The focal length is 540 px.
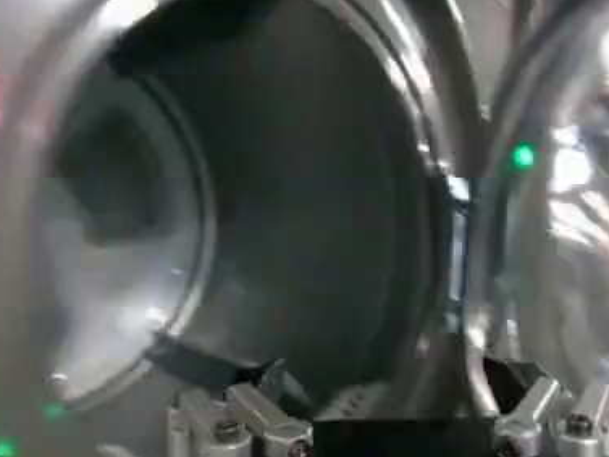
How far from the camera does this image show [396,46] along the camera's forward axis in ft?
1.669

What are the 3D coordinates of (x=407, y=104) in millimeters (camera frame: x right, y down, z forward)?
(102, -122, 519)

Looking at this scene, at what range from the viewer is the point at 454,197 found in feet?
1.844

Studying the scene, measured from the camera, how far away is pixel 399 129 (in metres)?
0.534

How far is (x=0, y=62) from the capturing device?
10.48 inches

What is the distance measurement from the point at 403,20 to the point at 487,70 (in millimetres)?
150

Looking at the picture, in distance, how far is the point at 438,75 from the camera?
552 millimetres

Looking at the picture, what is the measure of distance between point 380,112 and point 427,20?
0.105 metres

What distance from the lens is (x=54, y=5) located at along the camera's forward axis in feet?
0.919

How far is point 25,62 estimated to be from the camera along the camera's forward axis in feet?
0.894

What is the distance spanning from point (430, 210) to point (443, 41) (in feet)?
0.579

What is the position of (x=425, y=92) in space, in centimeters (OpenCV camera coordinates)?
(12.2, -13.6, 53.1)

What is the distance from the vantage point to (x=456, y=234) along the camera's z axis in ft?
1.870

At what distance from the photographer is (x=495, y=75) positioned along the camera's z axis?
0.622 m

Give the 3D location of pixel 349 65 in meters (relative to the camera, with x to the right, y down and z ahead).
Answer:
(0.043, -0.151, 0.498)
